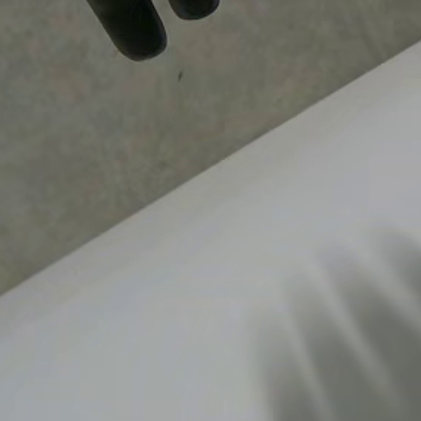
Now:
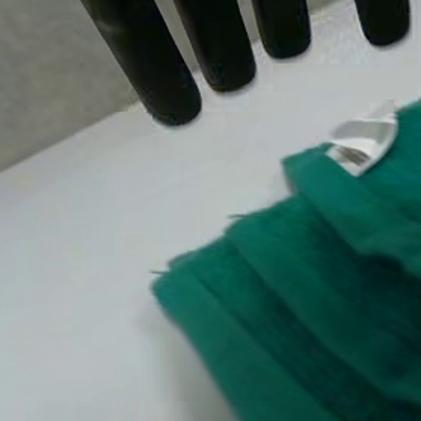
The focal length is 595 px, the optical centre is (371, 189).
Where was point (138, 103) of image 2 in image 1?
[357, 80]
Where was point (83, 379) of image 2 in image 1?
hidden
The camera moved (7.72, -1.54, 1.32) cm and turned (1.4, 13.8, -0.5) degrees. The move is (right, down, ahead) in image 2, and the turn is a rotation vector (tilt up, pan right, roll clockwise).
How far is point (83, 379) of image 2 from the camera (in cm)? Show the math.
In image 1: hidden, so can't triangulate
Depth ≈ 34.0 cm
